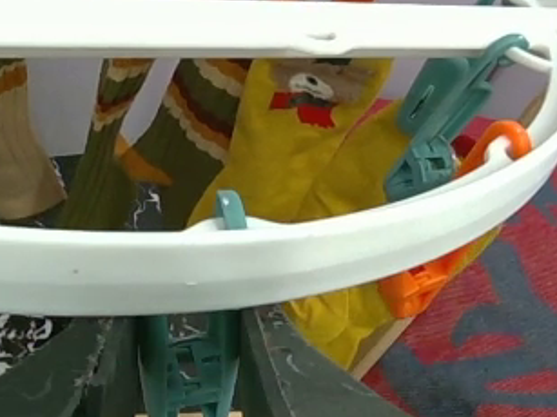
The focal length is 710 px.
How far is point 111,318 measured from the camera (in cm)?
11.1

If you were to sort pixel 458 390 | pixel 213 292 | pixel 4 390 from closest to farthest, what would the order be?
1. pixel 4 390
2. pixel 213 292
3. pixel 458 390

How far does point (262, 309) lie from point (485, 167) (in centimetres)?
6.5

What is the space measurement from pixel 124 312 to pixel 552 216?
62.6 centimetres

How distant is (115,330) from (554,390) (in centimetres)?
50.7

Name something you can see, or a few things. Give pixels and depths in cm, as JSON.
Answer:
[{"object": "teal clip", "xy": [193, 392], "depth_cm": 13.9}]

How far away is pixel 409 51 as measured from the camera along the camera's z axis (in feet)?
0.616

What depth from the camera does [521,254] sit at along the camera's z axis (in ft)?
2.056

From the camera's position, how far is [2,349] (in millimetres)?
584

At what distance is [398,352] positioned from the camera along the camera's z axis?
594 mm

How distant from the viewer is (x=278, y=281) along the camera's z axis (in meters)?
0.114

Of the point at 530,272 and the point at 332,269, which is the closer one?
the point at 332,269

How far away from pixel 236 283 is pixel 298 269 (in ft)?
0.041

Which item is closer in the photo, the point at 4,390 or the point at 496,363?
the point at 4,390

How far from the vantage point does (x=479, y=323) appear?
0.587 m

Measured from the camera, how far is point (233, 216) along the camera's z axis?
0.384 ft

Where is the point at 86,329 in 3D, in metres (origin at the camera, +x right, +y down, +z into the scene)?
(-0.030, 0.019, 0.107)

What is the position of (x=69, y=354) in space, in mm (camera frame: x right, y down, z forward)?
(-29, 20, 96)
